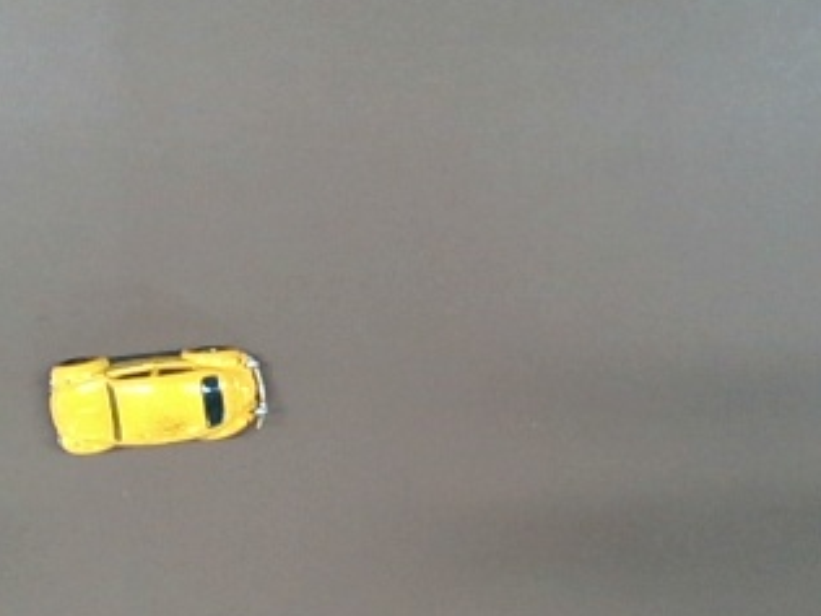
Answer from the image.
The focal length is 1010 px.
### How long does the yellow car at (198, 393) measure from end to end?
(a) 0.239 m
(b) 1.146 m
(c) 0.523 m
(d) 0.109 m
d

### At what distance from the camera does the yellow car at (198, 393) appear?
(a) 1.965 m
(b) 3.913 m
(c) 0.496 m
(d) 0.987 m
c

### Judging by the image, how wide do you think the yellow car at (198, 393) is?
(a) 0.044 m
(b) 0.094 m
a

